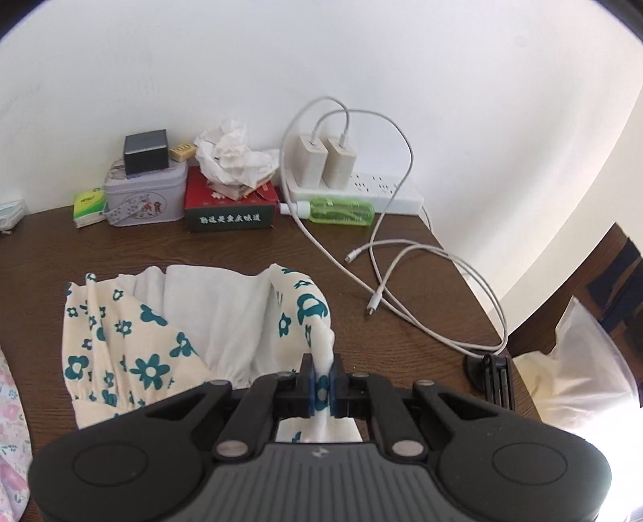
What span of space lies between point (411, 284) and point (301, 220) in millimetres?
161

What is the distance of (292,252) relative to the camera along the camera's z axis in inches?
13.35

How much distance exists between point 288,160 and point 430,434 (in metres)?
0.39

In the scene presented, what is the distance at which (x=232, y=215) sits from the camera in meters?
0.32

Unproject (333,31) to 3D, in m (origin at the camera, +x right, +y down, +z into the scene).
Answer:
(0.014, -0.307, 0.257)

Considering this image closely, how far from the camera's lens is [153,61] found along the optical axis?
0.738ft

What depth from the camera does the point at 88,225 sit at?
292 mm

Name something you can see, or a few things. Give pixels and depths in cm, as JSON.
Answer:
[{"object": "tin", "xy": [144, 196], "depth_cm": 28.8}, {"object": "power strip", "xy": [361, 192], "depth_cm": 40.1}, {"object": "red tissue box", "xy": [231, 209], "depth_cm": 31.7}, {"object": "green bottle", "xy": [341, 211], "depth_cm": 38.0}, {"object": "waistband", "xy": [213, 309], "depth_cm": 25.2}]

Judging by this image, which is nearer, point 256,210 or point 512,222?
point 256,210

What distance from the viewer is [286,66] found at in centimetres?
28.5

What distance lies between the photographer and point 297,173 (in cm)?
37.6

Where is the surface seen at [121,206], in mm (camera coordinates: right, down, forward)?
(-232, -95, 280)

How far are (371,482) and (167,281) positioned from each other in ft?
0.87

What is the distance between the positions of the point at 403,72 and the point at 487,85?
0.537ft

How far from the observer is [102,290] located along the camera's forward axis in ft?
0.71

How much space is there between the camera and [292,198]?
1.221 feet

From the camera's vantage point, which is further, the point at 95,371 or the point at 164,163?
the point at 164,163
